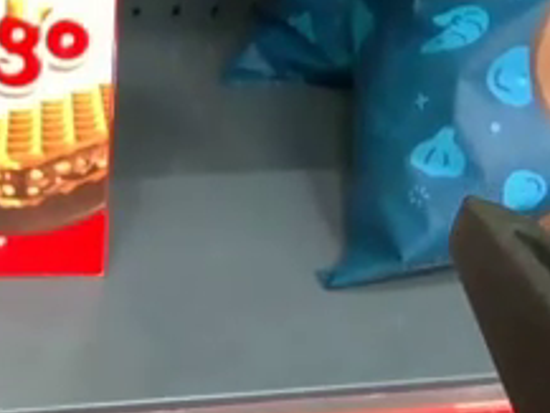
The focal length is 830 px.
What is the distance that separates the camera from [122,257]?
1.114ft

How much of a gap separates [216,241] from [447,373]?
105mm

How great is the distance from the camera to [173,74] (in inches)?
18.68

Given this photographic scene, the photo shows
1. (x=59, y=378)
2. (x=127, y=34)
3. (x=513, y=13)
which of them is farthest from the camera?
(x=127, y=34)

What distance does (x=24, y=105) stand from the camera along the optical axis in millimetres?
274

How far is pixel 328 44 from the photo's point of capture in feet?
1.493

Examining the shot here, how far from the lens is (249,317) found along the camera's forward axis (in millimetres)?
322

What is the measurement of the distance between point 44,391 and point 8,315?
4.0cm

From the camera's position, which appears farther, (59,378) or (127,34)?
(127,34)

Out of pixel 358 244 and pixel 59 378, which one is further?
pixel 358 244

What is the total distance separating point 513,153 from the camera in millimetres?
329

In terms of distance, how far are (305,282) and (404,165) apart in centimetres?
5.9

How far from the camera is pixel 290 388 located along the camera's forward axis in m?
0.297

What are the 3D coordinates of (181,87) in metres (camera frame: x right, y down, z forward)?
(-0.053, -0.066, 0.462)

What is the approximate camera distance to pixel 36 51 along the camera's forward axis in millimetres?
263

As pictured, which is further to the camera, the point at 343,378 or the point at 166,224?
the point at 166,224

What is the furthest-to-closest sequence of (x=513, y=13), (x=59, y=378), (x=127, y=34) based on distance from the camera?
(x=127, y=34) → (x=513, y=13) → (x=59, y=378)

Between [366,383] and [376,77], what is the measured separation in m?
0.131

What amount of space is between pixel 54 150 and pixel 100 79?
32 mm

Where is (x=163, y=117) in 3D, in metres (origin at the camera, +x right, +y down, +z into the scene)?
(-0.059, -0.046, 0.435)

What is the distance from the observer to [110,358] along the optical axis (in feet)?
0.964

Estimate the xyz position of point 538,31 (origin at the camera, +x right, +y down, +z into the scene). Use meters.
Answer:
(0.091, -0.062, 0.329)

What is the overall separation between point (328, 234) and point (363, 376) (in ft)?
0.270
